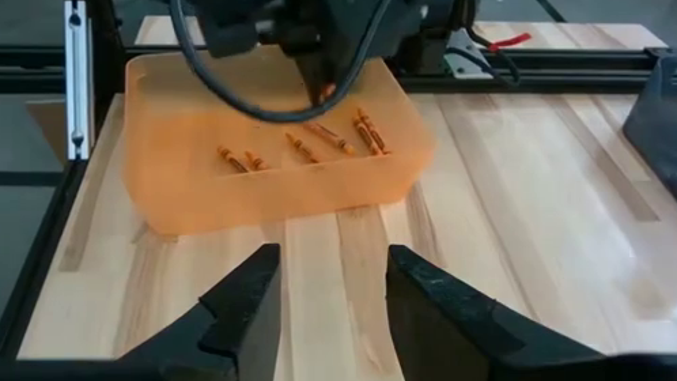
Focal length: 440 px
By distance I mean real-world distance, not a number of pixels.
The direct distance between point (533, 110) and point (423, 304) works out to 20.3 in.
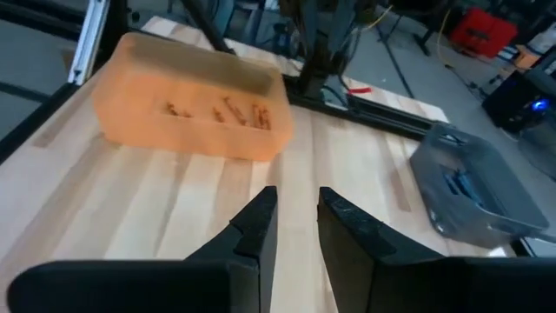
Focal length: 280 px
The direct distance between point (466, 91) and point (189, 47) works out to 156.6 in.
